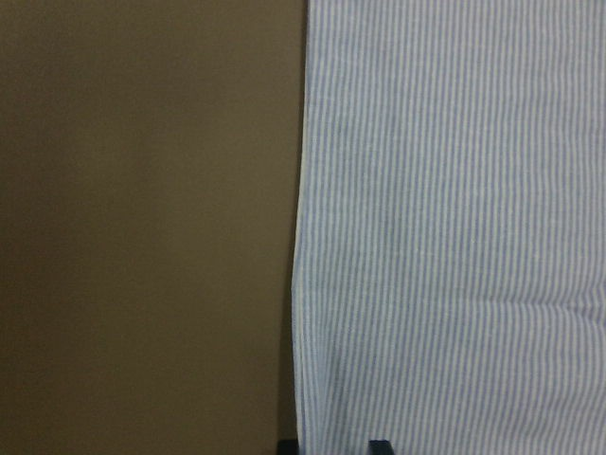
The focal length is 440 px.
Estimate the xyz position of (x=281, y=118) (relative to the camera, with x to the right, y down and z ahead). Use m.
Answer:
(-0.008, -0.042, 0.166)

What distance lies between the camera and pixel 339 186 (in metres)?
0.164

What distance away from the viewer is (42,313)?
16.3cm

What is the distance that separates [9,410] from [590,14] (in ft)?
0.861

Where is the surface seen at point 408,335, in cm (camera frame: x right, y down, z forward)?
(3.8, 3.8, 16.1)

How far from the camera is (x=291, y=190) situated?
0.540ft

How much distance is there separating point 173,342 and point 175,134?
0.255 feet

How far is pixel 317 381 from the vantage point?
0.522 feet

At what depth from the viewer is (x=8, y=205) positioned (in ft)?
0.544

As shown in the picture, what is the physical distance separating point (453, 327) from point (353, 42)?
0.369ft

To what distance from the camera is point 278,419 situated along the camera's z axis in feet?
0.524

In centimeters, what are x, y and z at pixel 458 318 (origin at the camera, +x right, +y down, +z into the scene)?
(5.7, 3.2, 16.0)

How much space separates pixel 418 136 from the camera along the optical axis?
164 mm

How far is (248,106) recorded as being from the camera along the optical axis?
0.167 meters

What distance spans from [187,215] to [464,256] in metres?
0.103

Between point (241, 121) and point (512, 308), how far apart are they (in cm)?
12.1

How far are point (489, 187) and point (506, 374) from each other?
0.225 ft

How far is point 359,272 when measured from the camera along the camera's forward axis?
162 millimetres
